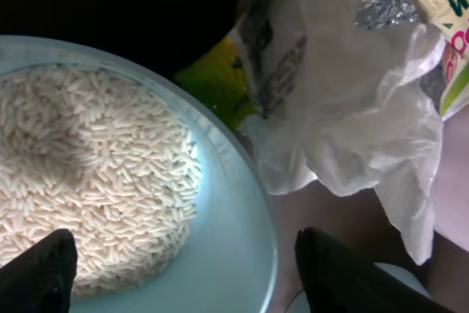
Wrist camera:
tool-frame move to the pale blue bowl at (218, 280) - 11mm right, 21mm down, 5mm forward.
